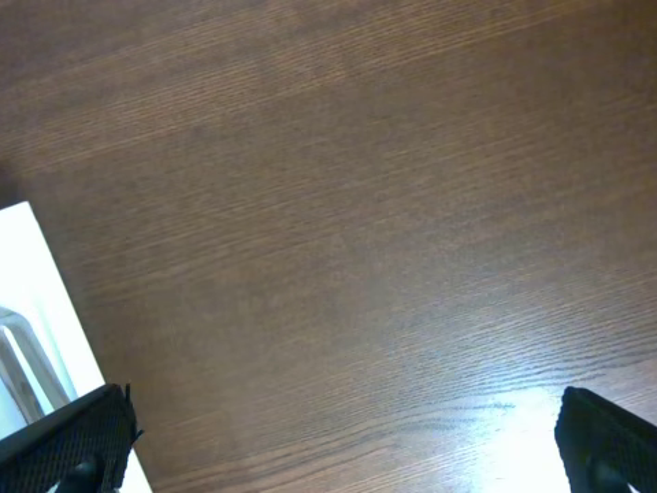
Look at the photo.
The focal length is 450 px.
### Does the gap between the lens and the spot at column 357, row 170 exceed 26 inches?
No.

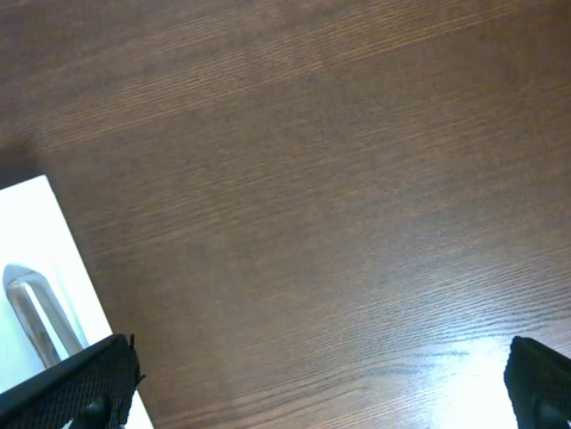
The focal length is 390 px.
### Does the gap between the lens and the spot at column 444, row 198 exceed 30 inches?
No.

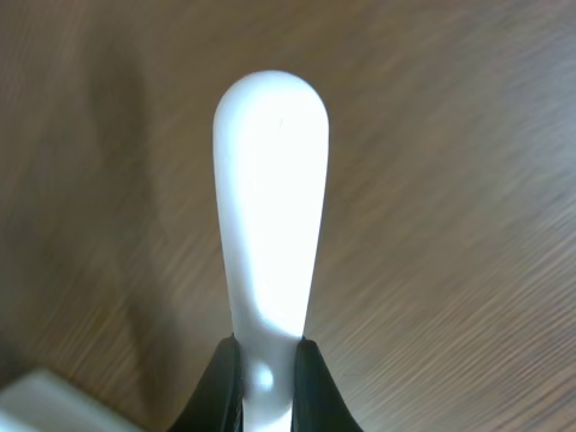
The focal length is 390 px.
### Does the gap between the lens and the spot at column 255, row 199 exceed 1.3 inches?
Yes.

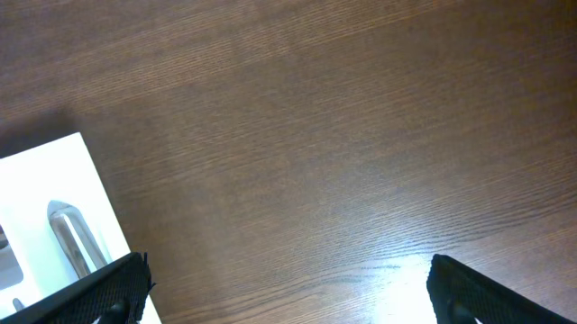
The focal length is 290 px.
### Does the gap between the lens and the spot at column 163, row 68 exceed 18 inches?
No.

